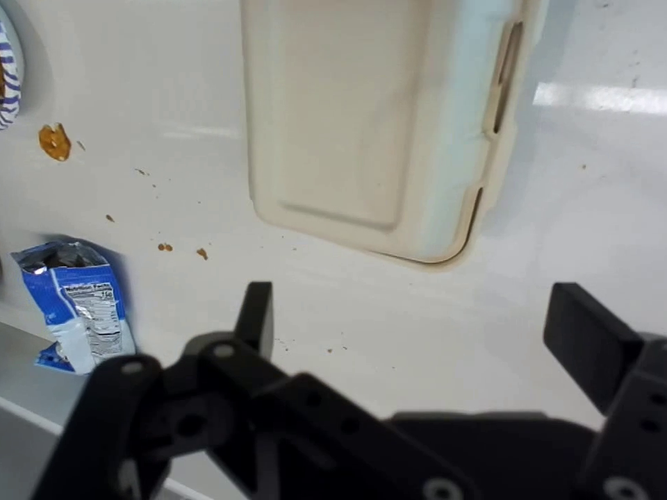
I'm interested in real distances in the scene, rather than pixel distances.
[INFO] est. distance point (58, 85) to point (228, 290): 24.0 cm
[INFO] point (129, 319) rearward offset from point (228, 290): 9.7 cm
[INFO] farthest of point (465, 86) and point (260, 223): point (260, 223)
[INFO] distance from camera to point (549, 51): 28.1 cm
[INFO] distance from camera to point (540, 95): 29.3 cm
